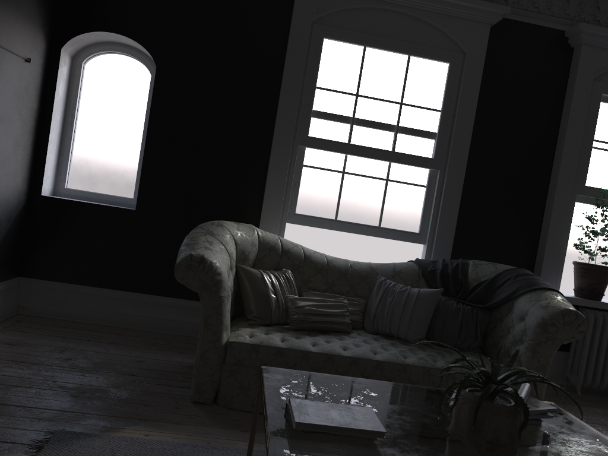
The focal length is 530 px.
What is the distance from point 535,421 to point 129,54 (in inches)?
181

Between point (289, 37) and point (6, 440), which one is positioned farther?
point (289, 37)

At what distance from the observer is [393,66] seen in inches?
193

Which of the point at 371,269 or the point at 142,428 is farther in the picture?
the point at 371,269

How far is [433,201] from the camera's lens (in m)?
5.03

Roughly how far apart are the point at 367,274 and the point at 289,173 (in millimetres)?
1200

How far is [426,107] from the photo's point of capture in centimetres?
496

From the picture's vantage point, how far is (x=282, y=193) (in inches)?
189

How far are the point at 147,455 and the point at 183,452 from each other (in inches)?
7.0

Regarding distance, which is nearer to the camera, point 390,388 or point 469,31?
point 390,388

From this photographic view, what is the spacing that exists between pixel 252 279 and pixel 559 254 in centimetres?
315

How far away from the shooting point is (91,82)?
5019 mm

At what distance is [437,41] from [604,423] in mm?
3605

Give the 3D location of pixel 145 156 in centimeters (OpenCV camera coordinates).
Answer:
(-144, -75, 479)

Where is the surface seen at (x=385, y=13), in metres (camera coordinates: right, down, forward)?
(0.75, -2.08, 4.86)

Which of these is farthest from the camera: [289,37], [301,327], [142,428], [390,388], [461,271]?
[289,37]

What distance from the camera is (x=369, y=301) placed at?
4.26 metres

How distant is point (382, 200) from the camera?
16.5ft

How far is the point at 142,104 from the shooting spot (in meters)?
5.08

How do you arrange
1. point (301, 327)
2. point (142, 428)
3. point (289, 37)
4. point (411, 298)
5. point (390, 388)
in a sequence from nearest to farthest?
point (390, 388), point (142, 428), point (301, 327), point (411, 298), point (289, 37)

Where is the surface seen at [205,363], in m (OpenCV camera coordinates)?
(-0.62, 0.78, 3.30)

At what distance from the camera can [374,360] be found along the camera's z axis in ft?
11.3

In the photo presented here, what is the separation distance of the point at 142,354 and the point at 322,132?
98.2 inches
